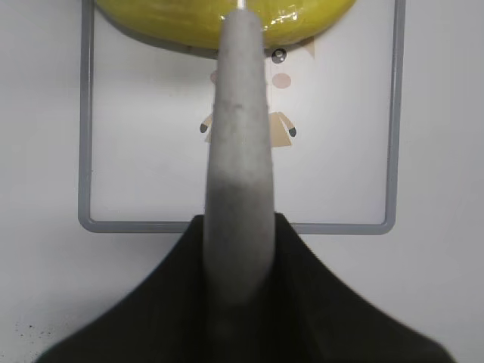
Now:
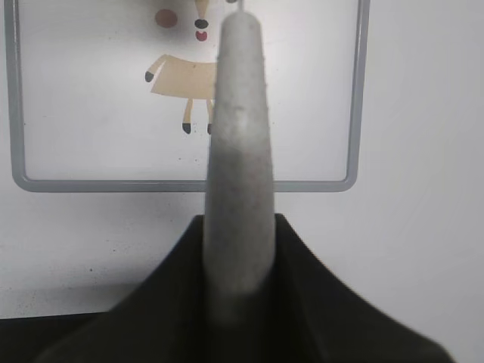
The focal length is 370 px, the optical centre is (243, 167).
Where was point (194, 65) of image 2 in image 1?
hidden
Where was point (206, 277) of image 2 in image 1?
on the gripper
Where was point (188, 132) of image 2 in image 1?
hidden
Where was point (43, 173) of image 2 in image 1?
[106, 215]
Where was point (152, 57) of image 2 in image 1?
[207, 111]
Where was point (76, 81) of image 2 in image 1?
[140, 133]
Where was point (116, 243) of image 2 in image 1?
hidden
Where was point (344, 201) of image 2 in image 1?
[382, 244]
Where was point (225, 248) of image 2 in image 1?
moved
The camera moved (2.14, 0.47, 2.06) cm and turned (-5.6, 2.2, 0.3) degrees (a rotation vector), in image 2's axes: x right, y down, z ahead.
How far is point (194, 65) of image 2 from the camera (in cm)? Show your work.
Match in image 1: hidden, so can't triangulate
Estimated depth ~ 23.8 cm
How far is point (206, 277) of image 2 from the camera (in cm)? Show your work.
Match in image 1: it moves with the camera, so can't triangulate
Estimated depth ~ 9.1 cm
